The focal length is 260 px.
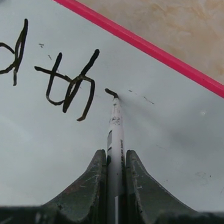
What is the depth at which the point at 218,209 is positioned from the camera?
8.04 inches

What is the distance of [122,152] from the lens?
0.14 meters

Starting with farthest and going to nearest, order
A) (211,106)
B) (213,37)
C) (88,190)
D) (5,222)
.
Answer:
(213,37) → (211,106) → (88,190) → (5,222)

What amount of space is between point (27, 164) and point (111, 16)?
27.3cm

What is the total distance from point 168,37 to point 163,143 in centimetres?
27.9

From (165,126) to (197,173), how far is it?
4.6cm

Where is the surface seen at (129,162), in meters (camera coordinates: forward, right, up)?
(0.121, 0.008, -0.023)

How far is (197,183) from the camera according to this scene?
199mm

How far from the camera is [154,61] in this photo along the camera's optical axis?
164 mm

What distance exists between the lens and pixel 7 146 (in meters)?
0.27

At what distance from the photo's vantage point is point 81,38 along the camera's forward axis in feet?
0.57

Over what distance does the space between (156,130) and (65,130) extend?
8.0 cm

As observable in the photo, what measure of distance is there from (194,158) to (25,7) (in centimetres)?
15.7

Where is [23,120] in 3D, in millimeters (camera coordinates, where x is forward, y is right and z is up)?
(240, -79, -8)

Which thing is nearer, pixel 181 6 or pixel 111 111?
pixel 111 111

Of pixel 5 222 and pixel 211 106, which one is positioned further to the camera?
pixel 211 106

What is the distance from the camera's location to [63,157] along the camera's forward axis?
9.65 inches

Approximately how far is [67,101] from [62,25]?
0.06m

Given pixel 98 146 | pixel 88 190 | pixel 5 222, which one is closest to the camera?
pixel 5 222

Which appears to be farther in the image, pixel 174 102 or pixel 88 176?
pixel 174 102

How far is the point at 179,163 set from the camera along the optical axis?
0.20 m

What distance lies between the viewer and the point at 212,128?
171mm

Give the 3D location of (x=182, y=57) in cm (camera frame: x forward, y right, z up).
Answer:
(42.1, 11.3, 8.7)
